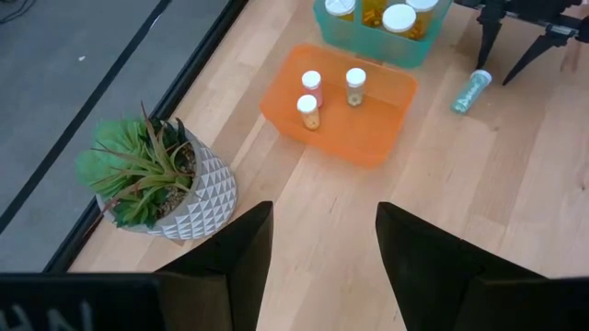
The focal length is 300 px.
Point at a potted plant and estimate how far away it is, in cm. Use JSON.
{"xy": [156, 176], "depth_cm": 29.7}
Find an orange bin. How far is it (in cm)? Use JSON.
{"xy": [356, 132], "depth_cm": 44.6}
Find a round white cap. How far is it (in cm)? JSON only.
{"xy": [311, 77], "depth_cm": 41.5}
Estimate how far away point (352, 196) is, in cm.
41.6
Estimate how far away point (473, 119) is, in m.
0.42
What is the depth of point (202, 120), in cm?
49.6
